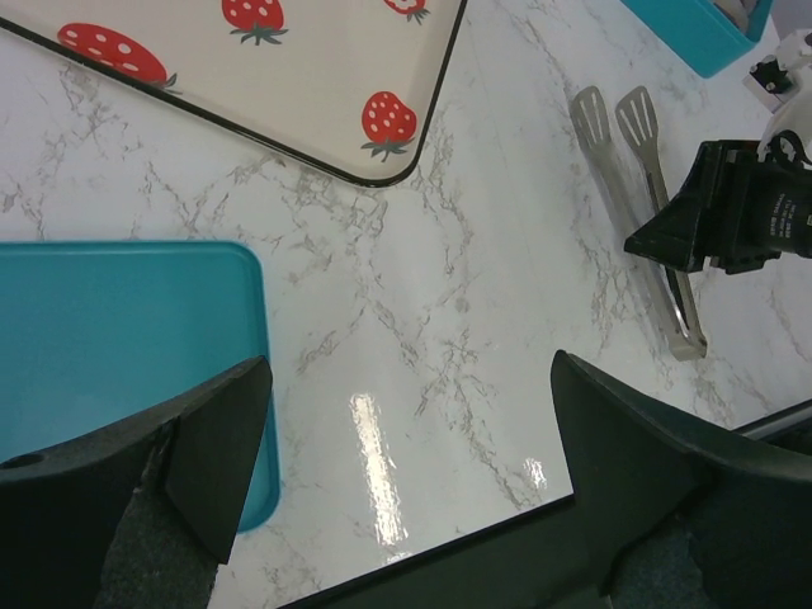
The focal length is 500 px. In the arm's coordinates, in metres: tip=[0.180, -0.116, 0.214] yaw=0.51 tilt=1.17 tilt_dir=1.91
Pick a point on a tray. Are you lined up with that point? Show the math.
Tray: pixel (114, 329)
Where the gripper would land if it went straight down: (296, 407)
Error right in the image ~ -0.113 m
Error up in the image ~ 0.045 m
Image right, in the arm's axes = (cos(yaw), sin(yaw)) = (cos(0.51), sin(0.51)) = (0.873, 0.488)
Image up, in the arm's axes = (-sin(yaw), cos(yaw)) = (-0.488, 0.873)
Move = error right * image right + error up * image up = -0.113 * (0.873, 0.488) + 0.045 * (-0.488, 0.873) = (-0.121, -0.016) m
Goal = tip + move = (0.180, -0.116) + (-0.121, -0.016) = (0.059, -0.132) m
Distance to move = sqrt((-0.121)**2 + (-0.016)**2) = 0.122 m
Lined up (within 0.02 m)? 0.122 >= 0.02, so no
